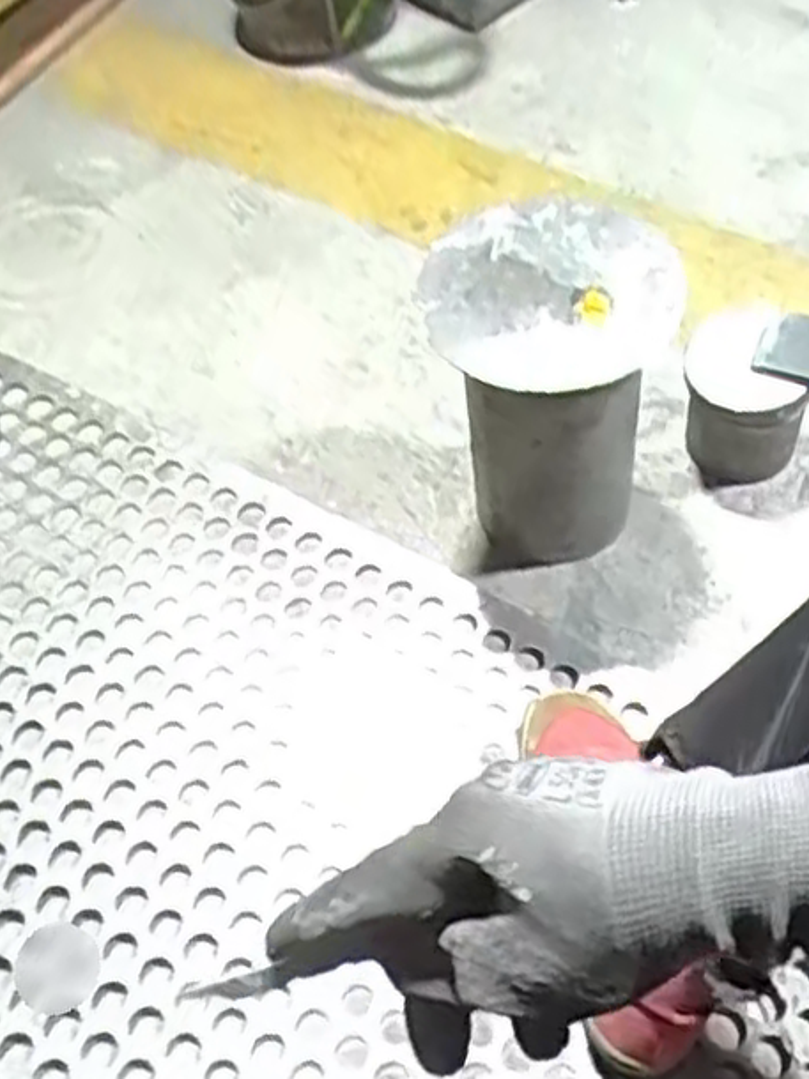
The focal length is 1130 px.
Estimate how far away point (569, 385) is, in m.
0.651
